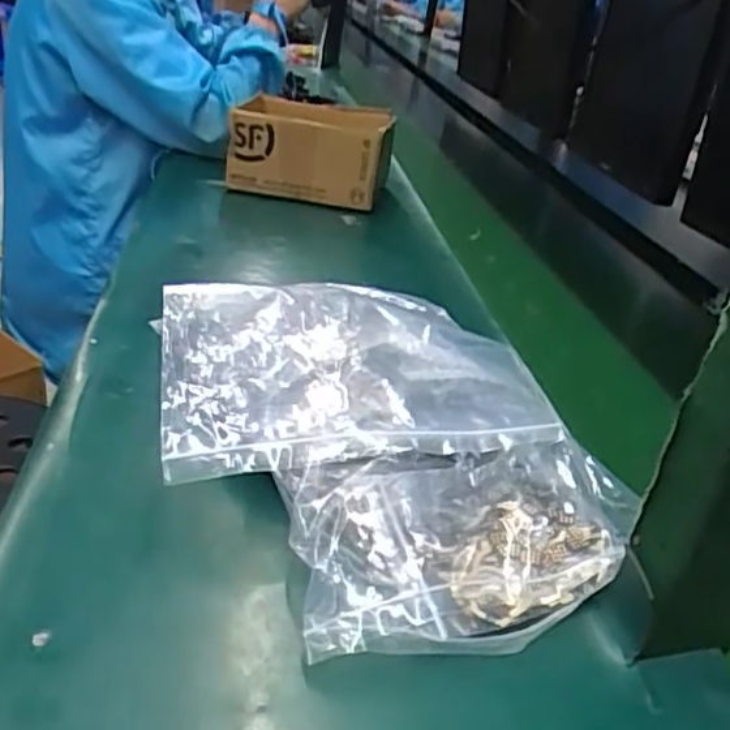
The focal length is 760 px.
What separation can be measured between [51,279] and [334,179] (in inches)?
24.70

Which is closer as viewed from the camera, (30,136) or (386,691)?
(386,691)

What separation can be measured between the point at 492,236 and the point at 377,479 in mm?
584

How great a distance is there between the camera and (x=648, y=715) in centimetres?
34.1

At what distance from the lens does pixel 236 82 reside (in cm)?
112.7

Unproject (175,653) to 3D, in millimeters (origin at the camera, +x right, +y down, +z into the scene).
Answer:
(-86, 132, 345)

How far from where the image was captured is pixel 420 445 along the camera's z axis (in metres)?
0.420

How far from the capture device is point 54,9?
1259mm

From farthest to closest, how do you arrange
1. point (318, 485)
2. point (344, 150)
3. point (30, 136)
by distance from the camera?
point (30, 136)
point (344, 150)
point (318, 485)

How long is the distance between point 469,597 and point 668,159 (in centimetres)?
86.3

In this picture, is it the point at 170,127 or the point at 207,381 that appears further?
the point at 170,127

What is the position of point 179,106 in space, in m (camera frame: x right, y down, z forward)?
(-0.270, -0.377, 1.102)

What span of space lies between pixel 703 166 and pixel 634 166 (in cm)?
11.9

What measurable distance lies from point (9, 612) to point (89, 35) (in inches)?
42.50

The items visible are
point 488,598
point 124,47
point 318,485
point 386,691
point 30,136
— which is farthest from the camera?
point 30,136

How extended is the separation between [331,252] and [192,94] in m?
0.379

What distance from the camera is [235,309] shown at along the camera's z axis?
0.467m

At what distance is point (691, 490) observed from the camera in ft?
1.107

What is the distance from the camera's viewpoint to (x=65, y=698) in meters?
0.320

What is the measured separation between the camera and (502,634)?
0.370 m

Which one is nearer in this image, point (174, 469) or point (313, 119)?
point (174, 469)

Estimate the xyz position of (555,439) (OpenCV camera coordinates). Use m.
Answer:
(0.109, 0.043, 0.431)

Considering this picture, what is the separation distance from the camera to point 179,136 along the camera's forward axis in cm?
114.3
